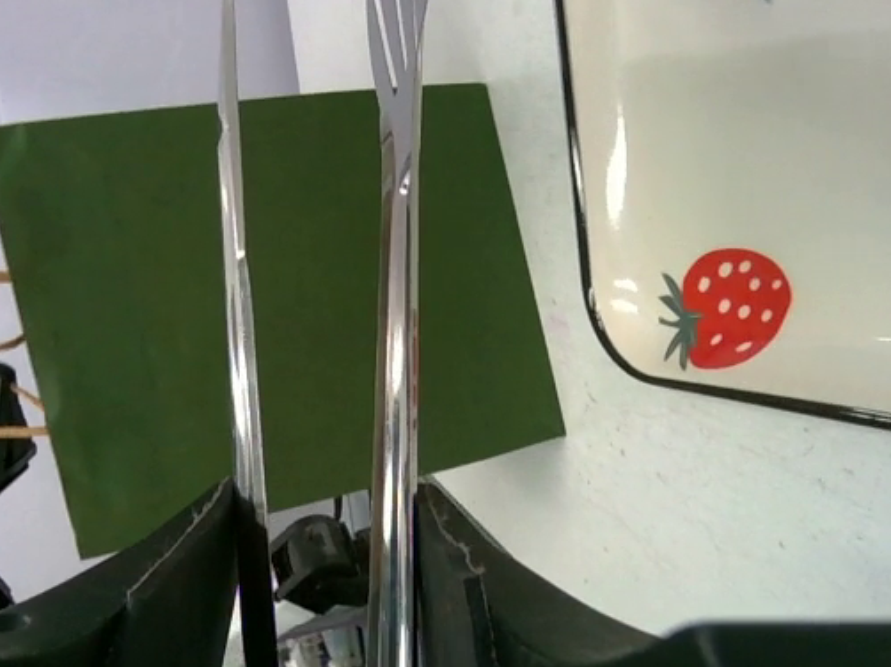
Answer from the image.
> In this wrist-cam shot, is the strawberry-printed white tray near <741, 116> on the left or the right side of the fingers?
Right
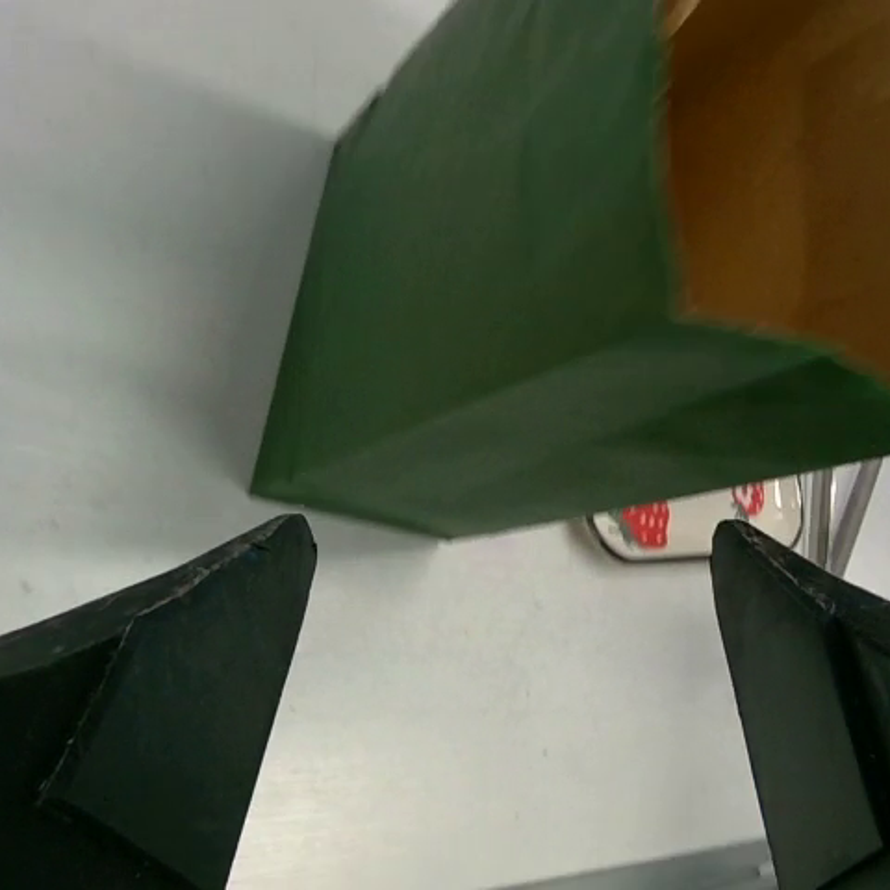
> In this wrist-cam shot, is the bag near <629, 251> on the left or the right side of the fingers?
Right
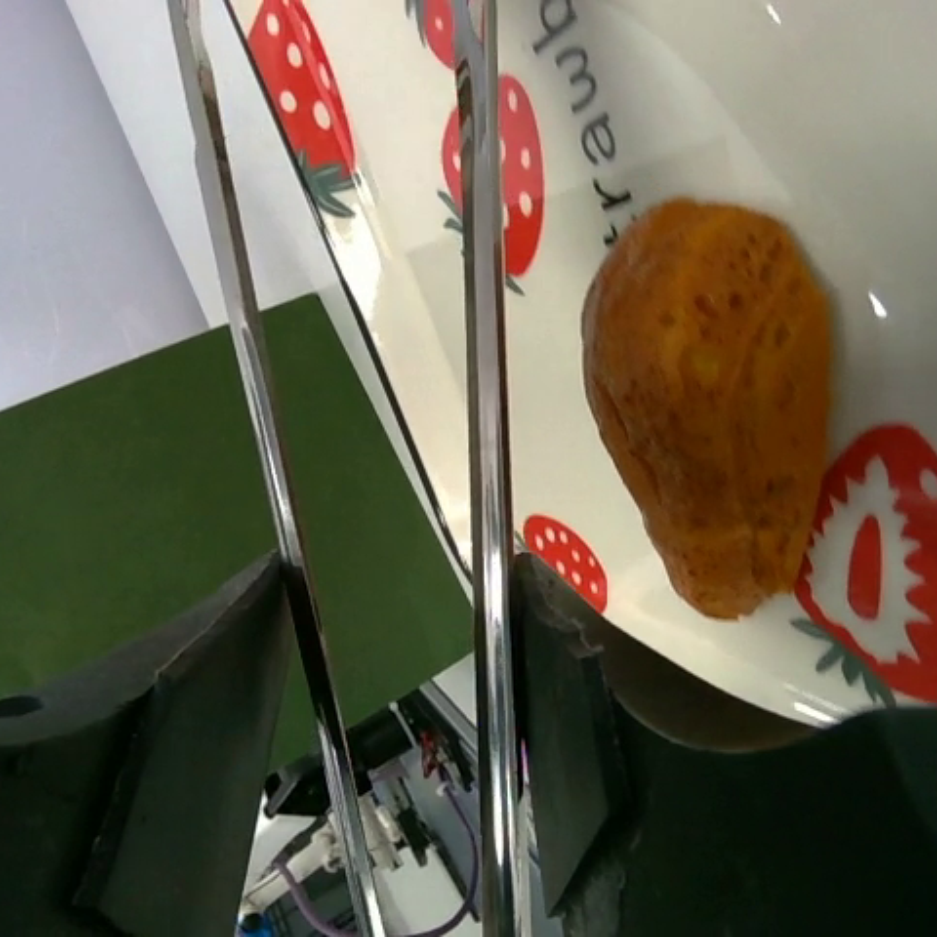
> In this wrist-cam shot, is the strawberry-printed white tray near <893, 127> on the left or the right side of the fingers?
Right
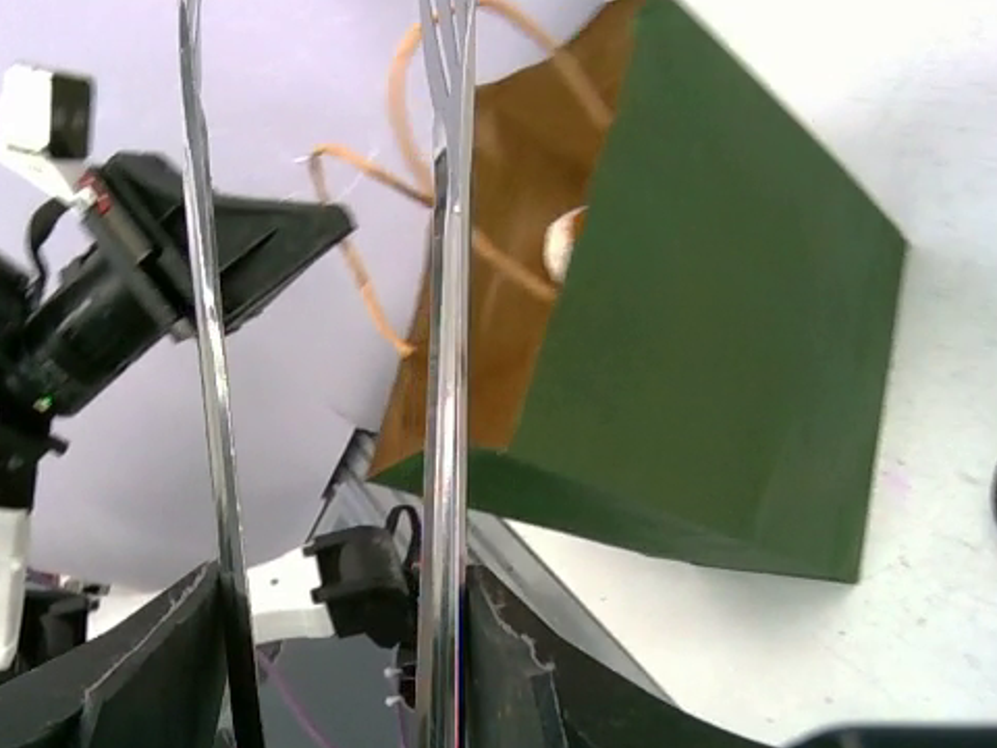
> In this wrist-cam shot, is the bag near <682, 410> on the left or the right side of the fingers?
Right
